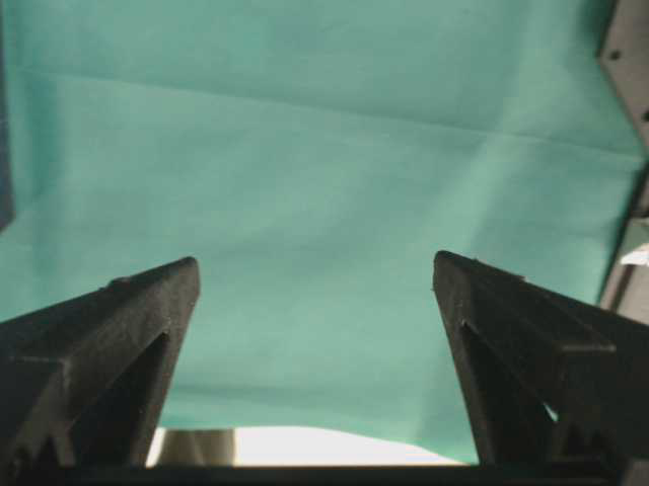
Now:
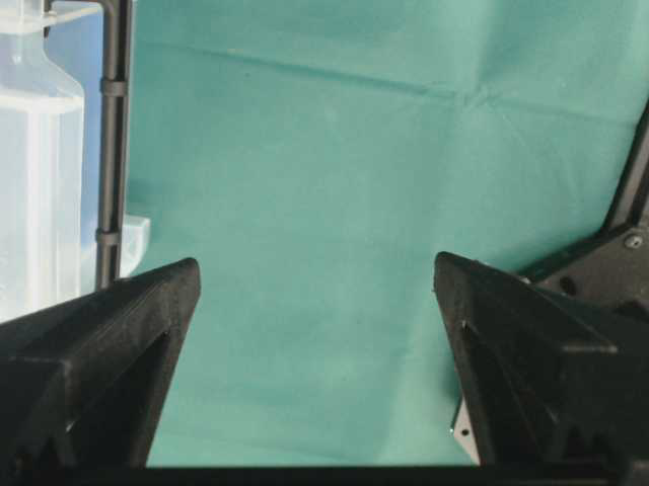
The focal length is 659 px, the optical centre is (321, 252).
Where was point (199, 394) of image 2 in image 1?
[285, 42]
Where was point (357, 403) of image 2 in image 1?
[472, 46]
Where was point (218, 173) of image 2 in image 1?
out of view
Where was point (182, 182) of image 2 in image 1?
out of view
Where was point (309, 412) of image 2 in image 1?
[415, 62]
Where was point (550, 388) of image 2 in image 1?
on the gripper
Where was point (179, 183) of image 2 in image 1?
out of view
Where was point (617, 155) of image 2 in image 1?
out of view
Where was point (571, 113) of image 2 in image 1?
out of view
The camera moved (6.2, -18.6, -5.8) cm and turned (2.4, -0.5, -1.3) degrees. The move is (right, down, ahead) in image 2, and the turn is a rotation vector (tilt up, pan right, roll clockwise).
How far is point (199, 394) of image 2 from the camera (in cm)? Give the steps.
In image 1: (285, 42)
Lens distortion: small
Corrected for the turn = (285, 42) rotated by (-2.4, 0.5, 1.3) degrees = (296, 71)
Parallax in y = 71 − 394 = -323 px
Pixels from centre = 71 − 252 = -181 px
Depth = (focal length × move down − pixels from centre × move ahead) ÷ parallax = (659 × (-18.6) − (-181) × (-5.8)) ÷ (-323) = (-12257.4 − 1049.8) ÷ (-323) = -13307.2 ÷ (-323) = 41.2 cm
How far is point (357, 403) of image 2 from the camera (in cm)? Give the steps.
In image 1: (472, 46)
Lens distortion: small
Corrected for the turn = (472, 46) rotated by (-2.4, 0.5, 1.3) degrees = (481, 79)
Parallax in y = 79 − 403 = -324 px
Pixels from centre = 79 − 252 = -173 px
Depth = (focal length × move down − pixels from centre × move ahead) ÷ parallax = (659 × (-18.6) − (-173) × (-5.8)) ÷ (-324) = (-12257.4 − 1003.4) ÷ (-324) = -13260.8 ÷ (-324) = 40.9 cm
